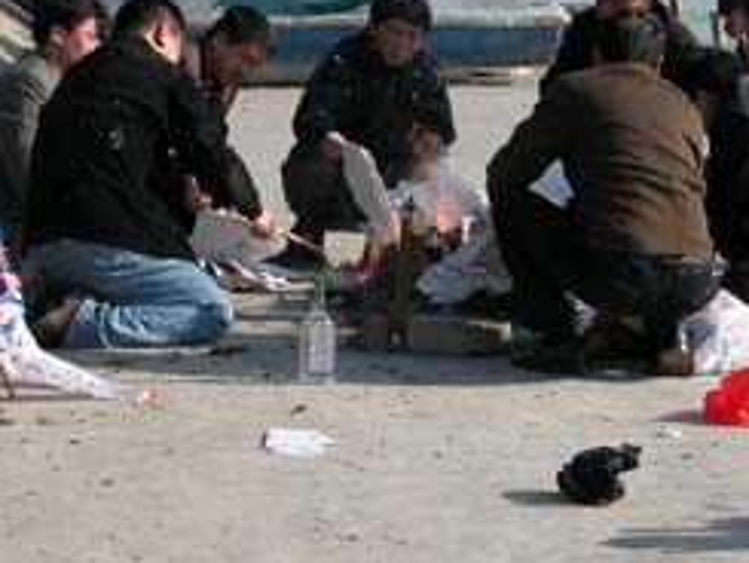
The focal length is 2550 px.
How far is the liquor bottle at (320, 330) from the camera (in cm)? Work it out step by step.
Edge pixels: (317, 277), (317, 381)
Real size ≈ 33.7 cm
Apparent size = 381 - 277 = 104 px
Distance from the camera = focal length × real size / apparent size = 2550 × 33.7 / 104 = 826.3 cm
